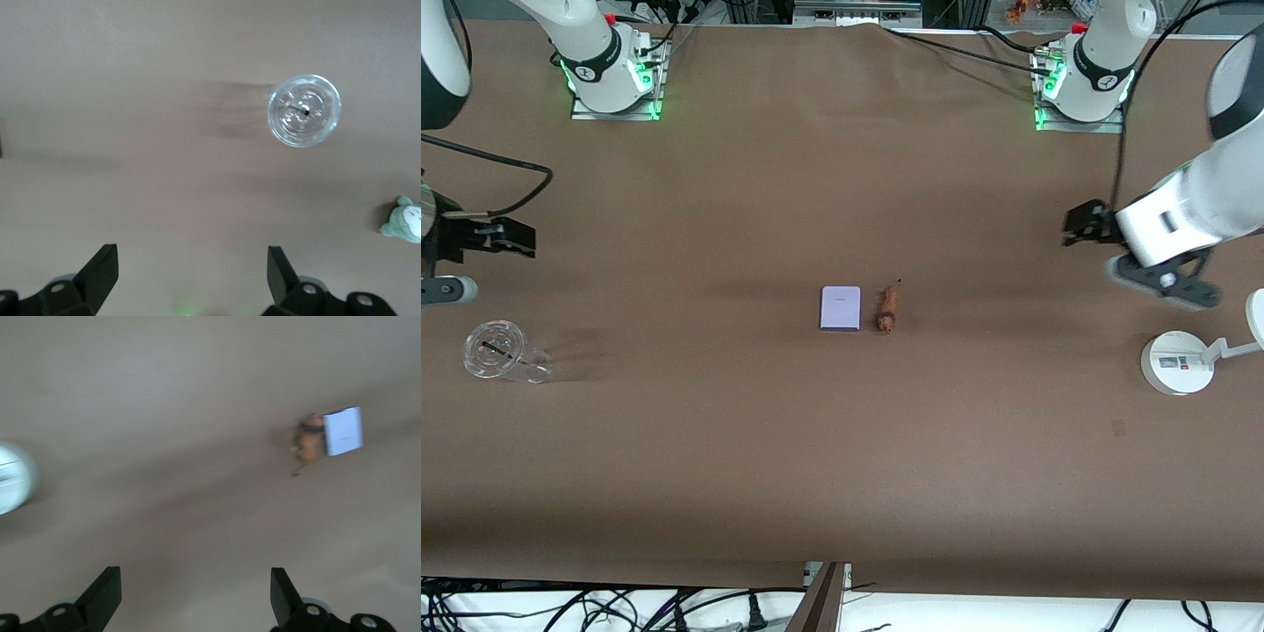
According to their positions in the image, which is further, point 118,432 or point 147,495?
point 147,495

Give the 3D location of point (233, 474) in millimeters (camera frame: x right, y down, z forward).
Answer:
(40, -5, 497)

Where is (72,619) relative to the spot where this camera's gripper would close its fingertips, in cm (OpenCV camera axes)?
(-4.4, -0.7, -6.6)

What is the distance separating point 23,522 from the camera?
17.35 inches

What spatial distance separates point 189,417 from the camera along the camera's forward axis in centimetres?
45.4

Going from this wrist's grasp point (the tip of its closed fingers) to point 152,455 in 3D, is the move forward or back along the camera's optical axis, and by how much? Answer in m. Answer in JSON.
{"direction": "forward", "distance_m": 0.294}

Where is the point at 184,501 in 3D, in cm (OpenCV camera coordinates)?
(-5.4, 4.8, 49.1)

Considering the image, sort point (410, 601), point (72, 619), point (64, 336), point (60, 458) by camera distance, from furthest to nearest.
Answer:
point (410, 601), point (60, 458), point (64, 336), point (72, 619)

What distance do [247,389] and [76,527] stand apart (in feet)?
1.310

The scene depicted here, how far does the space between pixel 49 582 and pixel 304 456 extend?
1.799 ft

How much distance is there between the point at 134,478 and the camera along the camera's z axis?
461 millimetres

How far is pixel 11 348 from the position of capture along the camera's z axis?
14.85 inches

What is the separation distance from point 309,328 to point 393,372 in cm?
20.6

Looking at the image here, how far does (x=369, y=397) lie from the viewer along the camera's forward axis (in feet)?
1.691

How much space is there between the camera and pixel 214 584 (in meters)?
0.551

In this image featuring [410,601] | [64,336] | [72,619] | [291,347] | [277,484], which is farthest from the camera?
[410,601]

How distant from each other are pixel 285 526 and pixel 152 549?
282 mm

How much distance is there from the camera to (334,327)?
1.526ft

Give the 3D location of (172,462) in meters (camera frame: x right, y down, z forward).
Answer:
(-0.073, -0.026, 0.468)

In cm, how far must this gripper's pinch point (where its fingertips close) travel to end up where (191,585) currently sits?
41.3

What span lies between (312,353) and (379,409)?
19.4 cm

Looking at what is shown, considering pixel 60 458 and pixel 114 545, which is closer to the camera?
pixel 60 458

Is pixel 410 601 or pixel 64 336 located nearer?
pixel 64 336

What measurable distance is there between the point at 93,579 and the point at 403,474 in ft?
2.326

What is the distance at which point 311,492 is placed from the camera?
54.4cm

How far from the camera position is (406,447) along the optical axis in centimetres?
56.5

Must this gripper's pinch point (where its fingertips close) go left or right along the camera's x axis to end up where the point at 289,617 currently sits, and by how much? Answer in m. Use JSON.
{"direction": "right", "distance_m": 0.045}
